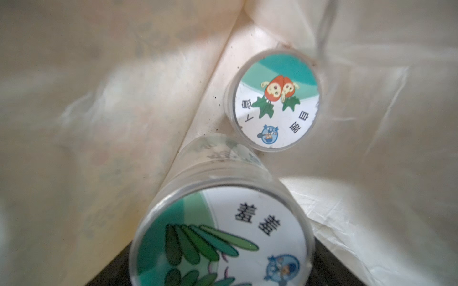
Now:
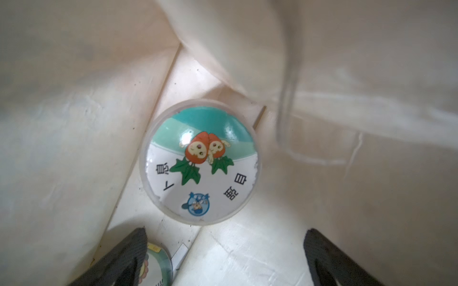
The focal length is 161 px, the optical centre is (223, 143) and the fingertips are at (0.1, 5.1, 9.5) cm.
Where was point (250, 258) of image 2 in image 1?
[293, 192]
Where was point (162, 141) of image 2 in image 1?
[248, 82]
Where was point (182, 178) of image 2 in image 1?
[260, 113]
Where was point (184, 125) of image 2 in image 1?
[266, 69]
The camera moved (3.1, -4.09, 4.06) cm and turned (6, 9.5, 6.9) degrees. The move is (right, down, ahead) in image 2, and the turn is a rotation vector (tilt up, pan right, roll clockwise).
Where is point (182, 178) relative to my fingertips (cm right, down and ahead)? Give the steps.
Same point in image 1: (260, 113)
Lens distortion: small, but non-square pixels can throw off triangulation
Estimated depth ≈ 11.6 cm
Right of the camera ≈ -3.0 cm
Down from the camera ≈ 2.3 cm
From the fingertips = (right, down, depth) − fingertips = (-3.0, 2.3, 11.6) − (0.1, 5.1, 9.5) = (-3.1, -2.8, 2.1) cm
Between the fingers? no
